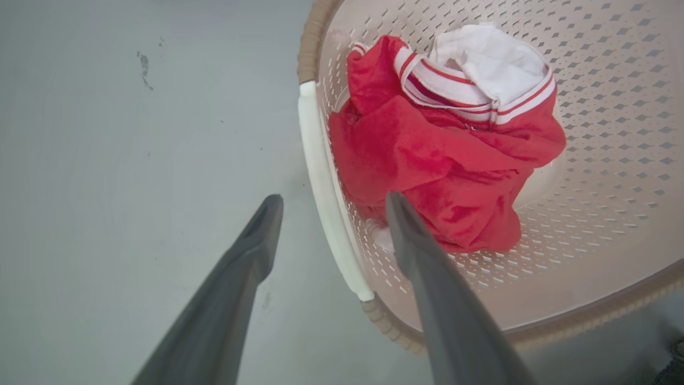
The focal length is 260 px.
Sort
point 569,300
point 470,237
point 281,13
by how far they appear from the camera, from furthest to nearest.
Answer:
1. point 281,13
2. point 470,237
3. point 569,300

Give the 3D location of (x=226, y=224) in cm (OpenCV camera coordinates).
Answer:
(-13.8, 4.9, 31.6)

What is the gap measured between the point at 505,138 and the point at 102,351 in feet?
1.719

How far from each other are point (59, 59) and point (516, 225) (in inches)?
21.26

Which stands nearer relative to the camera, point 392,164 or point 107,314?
point 392,164

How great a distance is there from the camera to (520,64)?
23.1cm

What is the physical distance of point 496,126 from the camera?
0.755 ft

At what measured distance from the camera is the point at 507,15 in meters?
0.232

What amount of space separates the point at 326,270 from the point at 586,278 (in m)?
0.245

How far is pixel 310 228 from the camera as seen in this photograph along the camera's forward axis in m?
0.313

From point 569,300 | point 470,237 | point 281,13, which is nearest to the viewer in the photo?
point 569,300

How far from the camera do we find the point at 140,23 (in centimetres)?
28.7

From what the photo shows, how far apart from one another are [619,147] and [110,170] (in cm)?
56.2

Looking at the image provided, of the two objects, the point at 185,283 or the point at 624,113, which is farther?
the point at 185,283

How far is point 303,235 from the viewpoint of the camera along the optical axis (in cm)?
31.5

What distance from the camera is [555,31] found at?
24.8 cm

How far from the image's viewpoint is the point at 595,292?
0.179m

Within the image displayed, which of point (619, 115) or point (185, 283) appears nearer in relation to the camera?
point (619, 115)

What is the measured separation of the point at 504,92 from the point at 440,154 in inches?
3.08

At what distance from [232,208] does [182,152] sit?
8.7 centimetres

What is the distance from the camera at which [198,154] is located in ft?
1.004

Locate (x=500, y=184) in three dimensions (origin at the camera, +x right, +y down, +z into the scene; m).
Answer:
(0.137, 0.001, 0.223)

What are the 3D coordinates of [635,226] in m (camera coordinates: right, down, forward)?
(0.264, 0.039, 0.221)
